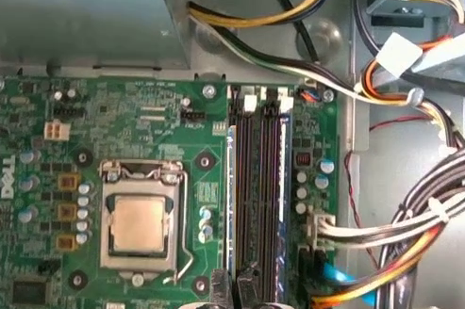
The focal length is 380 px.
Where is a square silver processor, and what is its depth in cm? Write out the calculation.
Pixel: (142, 189)
Endpoints: (143, 160), (143, 275)
Size in the image = 275 - 160 = 115 px
True size ≈ 6.9 cm
Depth = focal length * true size / size in the image = 380 * 6.9 / 115 = 22.8 cm
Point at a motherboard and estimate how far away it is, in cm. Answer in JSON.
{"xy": [96, 189], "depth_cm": 22.7}
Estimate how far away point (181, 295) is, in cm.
22.7
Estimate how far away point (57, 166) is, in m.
0.228
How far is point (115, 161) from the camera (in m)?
0.228
